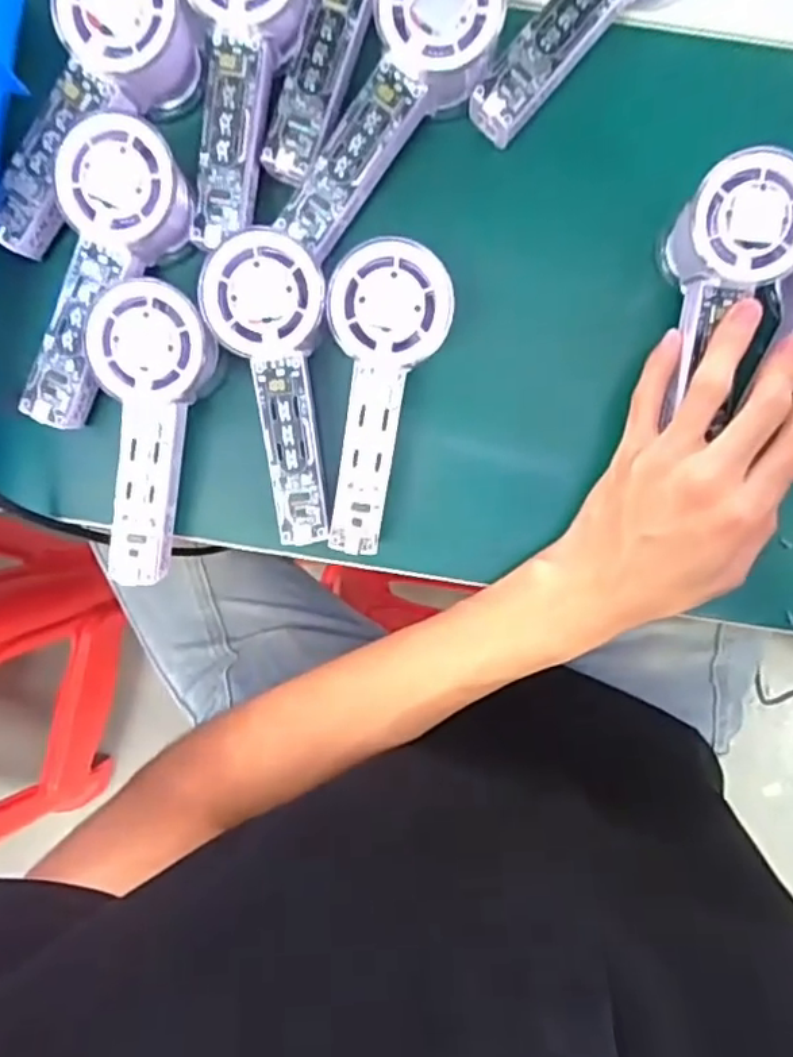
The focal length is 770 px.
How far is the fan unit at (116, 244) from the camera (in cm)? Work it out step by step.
Edges: (122, 113), (74, 430)
Actual size ≈ 15.9 cm
Size in pixels = √((122 - 74)² + (430 - 113)²) = 321 px
Depth = focal length · actual size / size in pixels = 770 · 15.9 / 321 = 38.1 cm
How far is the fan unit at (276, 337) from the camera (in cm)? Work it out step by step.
Edges: (280, 233), (282, 545)
Actual size ≈ 15.7 cm
Size in pixels = √((282 - 280)² + (545 - 233)²) = 312 px
Depth = focal length · actual size / size in pixels = 770 · 15.7 / 312 = 38.7 cm
